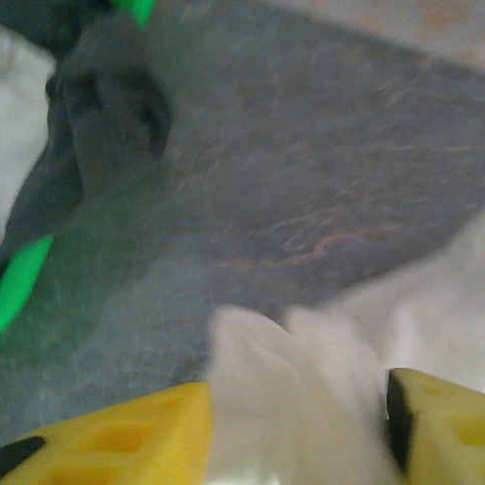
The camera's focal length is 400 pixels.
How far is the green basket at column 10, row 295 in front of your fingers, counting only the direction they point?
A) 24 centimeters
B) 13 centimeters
B)

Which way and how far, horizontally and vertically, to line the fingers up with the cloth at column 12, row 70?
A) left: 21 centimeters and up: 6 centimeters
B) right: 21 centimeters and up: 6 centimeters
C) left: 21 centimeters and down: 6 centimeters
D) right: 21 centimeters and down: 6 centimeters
A)

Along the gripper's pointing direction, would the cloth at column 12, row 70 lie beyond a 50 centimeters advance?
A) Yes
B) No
B)

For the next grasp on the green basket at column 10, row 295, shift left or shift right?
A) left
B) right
A)

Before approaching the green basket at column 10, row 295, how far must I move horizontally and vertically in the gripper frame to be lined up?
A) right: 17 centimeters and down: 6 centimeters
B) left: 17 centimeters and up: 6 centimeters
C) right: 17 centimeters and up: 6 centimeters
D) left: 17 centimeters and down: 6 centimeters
D)

